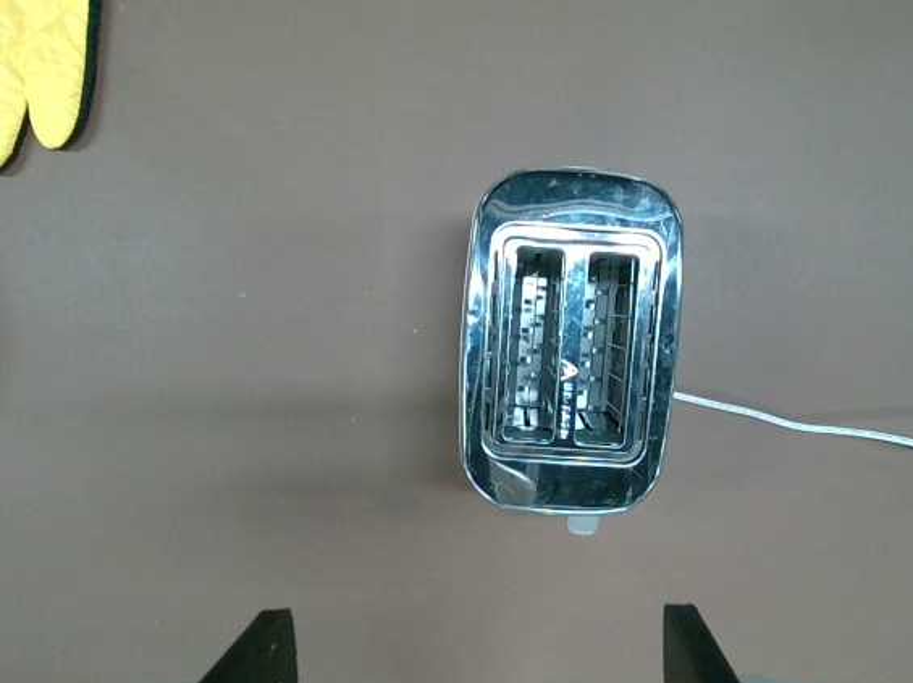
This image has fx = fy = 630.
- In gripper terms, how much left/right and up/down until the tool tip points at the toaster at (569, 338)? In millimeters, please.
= right by 48; up by 63
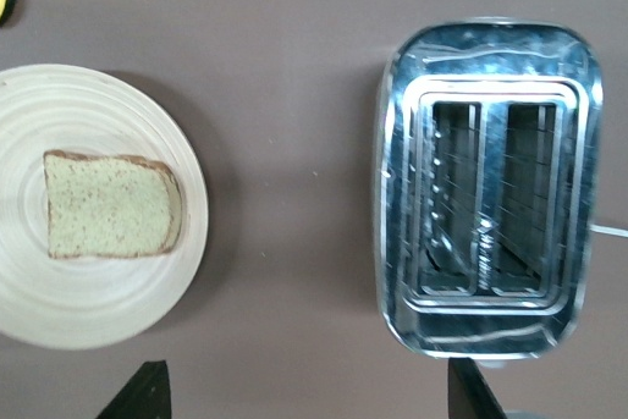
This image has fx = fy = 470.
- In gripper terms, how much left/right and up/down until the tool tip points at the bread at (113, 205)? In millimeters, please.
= left by 229; up by 8
